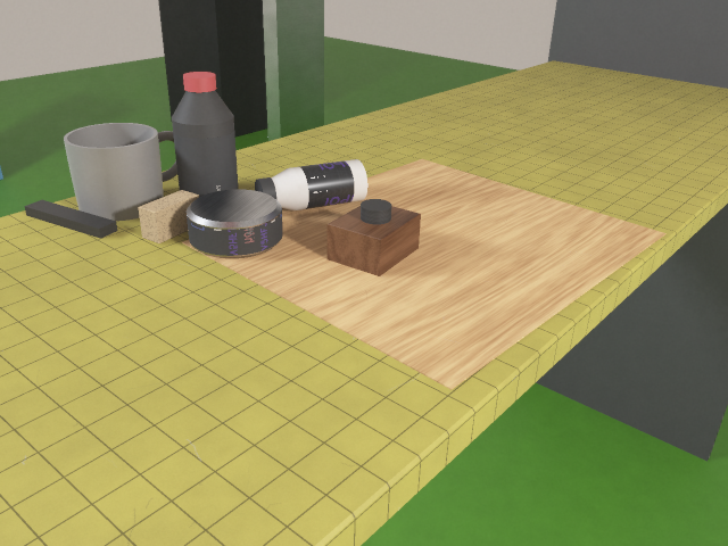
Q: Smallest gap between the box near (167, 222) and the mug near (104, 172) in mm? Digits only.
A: 36
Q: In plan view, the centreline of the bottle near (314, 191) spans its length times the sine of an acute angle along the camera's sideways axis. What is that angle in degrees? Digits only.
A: 64
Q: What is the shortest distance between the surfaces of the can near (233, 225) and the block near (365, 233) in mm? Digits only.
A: 50
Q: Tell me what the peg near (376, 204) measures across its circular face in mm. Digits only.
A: 27
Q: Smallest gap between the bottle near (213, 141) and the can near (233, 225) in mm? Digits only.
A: 26
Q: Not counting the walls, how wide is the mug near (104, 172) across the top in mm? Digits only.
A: 81
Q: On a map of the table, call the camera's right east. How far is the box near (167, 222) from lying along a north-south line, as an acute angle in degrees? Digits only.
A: 32
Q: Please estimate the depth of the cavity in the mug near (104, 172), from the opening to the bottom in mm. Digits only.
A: 68
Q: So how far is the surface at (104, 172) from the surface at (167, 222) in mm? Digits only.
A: 82
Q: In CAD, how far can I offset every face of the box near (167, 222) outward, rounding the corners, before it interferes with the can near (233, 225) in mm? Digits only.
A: 9
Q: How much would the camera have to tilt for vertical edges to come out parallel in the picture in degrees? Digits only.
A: 28
